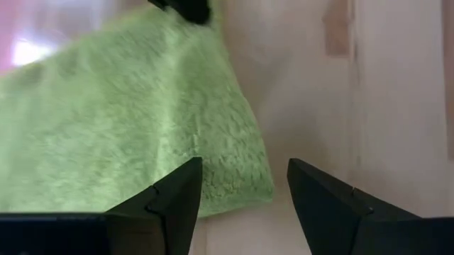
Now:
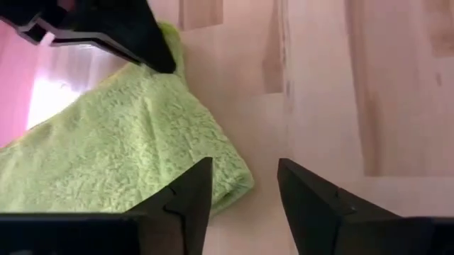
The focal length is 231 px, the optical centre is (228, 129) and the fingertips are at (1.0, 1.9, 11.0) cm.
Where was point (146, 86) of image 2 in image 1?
[171, 40]
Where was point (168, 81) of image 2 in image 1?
[197, 38]
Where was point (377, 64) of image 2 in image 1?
out of view
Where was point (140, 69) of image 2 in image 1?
[164, 16]
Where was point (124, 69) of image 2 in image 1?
[143, 13]
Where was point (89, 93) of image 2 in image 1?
[93, 34]
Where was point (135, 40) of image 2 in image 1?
out of view
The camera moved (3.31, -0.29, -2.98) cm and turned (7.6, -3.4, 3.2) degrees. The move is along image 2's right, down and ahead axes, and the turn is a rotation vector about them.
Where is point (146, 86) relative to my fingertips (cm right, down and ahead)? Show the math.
Same point in image 1: (171, 40)
Lens distortion: small
Without the rotation = (171, 40) rotated by (-7.6, 3.4, -3.2) degrees = (184, 77)
Parallax in x = 184 - 146 = 38 px
Pixels from centre = 184 - 228 = -44 px
Depth = (focal length * move right - pixels from centre * move ahead) / parallax = (231 * 3.31 - (-44) * (-2.98)) / 38 = (764.61 - 131.12) / 38 = 633.49 / 38 = 16.7 cm
Right of the camera = (x - centre x) * depth / focal length = (146 - 228) * 16.7 / 231 = -5.9 cm
Down from the camera = (y - centre y) * depth / focal length = (86 - 129) * 16.7 / 231 = -3.1 cm
Offset = (right, down, depth) - fingertips = (-5.9, -3.1, 16.7) - (1.0, 1.9, 11.0) = (-6.9, -5.0, 5.7) cm
Between the fingers? no
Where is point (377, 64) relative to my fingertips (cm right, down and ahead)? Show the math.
Same point in image 1: out of view, so can't triangulate
Estimated depth ≈ 13.8 cm
Right of the camera ≈ 9.0 cm
Down from the camera ≈ -4.0 cm
Offset = (right, down, depth) - fingertips = (9.0, -4.0, 13.8) - (1.0, 1.9, 11.0) = (8.0, -5.9, 2.8) cm
Between the fingers? no
